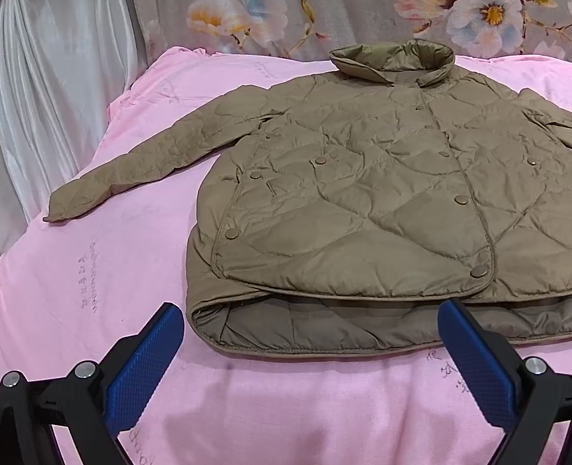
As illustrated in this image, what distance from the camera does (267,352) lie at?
193 mm

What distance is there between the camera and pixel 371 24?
60.3 cm

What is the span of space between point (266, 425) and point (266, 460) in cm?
2.5

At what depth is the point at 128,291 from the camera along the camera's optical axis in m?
0.275

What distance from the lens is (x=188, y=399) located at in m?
0.193

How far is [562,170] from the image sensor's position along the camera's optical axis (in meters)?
0.250

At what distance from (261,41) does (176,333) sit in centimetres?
79.7

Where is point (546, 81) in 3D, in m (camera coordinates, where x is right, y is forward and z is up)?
(0.613, 0.474, 0.347)

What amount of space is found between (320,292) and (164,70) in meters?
0.691

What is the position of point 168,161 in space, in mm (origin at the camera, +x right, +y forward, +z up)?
(-176, 431, 103)

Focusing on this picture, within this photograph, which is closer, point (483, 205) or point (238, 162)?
point (483, 205)

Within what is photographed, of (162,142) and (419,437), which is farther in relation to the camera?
(162,142)

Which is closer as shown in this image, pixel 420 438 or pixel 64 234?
pixel 420 438

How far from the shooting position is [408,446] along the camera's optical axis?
14.3 cm

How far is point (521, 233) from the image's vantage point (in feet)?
0.656

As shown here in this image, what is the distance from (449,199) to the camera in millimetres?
245

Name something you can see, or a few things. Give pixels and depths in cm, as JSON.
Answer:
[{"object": "pink bed sheet", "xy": [309, 429], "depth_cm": 16.8}]

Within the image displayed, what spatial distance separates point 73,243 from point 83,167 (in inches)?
11.78
